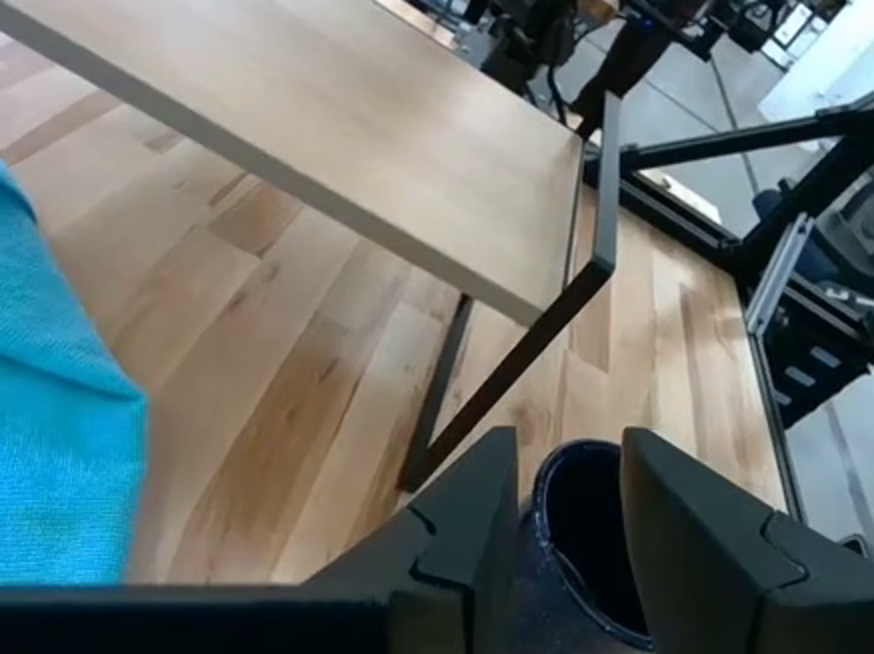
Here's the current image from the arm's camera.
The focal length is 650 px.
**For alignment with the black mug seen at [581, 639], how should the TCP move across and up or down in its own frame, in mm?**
Right: 14 millimeters and down: 147 millimeters.

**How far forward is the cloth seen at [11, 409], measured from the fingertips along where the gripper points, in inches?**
5.7 inches.

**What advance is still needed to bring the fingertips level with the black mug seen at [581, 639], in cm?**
11.1 centimeters.

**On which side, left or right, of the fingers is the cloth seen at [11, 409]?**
Left.

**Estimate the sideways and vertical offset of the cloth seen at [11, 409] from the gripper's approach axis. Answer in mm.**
Left: 222 millimeters and down: 59 millimeters.

